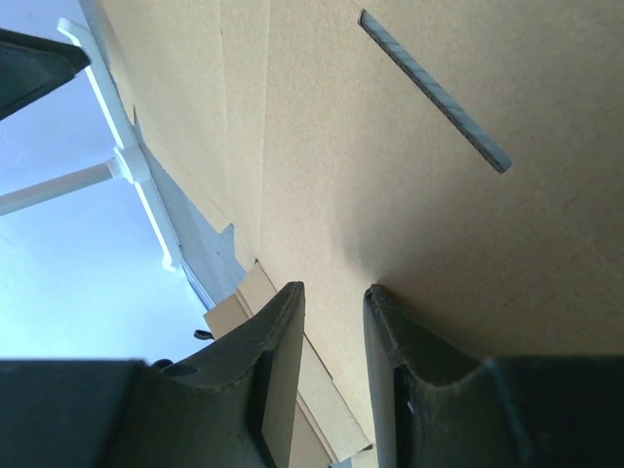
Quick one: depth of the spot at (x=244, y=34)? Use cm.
15.1 centimetres.
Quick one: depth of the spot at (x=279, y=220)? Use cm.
20.5 centimetres.
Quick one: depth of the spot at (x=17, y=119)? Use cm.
58.4 centimetres.
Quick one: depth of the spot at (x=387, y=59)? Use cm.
9.3 centimetres.
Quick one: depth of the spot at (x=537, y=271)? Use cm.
8.0 centimetres.
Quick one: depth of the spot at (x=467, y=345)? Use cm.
11.2 centimetres.
